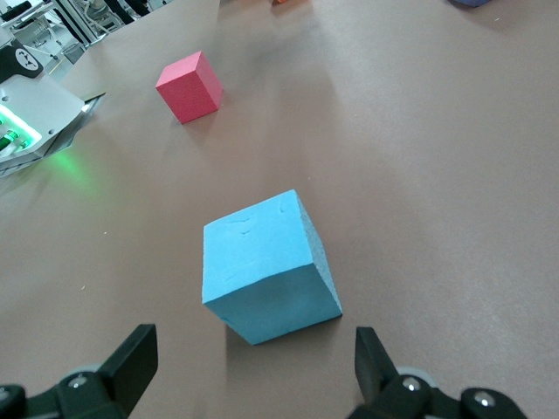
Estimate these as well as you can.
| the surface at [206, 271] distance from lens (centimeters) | 18.6 |
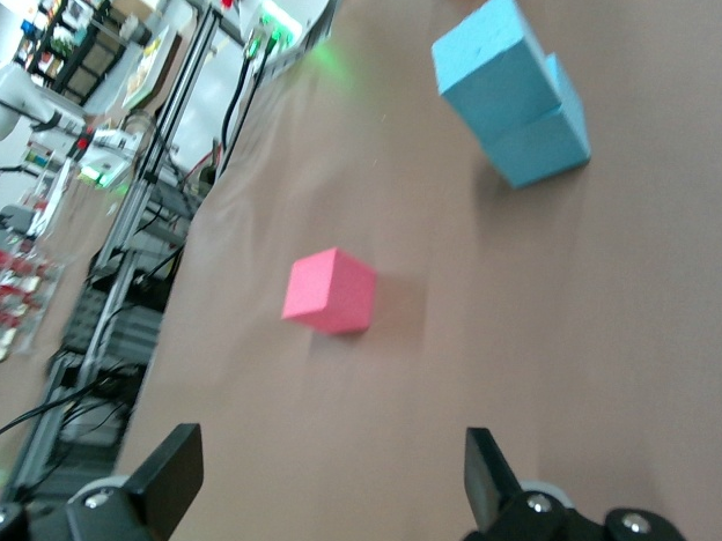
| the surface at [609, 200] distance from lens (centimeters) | 31.4 |
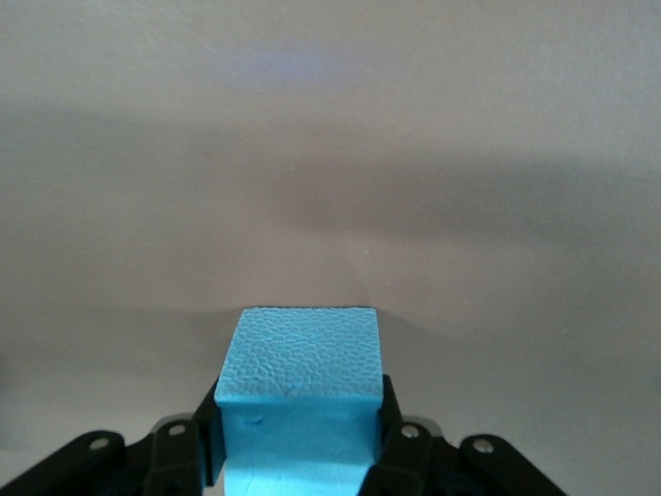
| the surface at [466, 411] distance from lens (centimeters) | 20.0 |
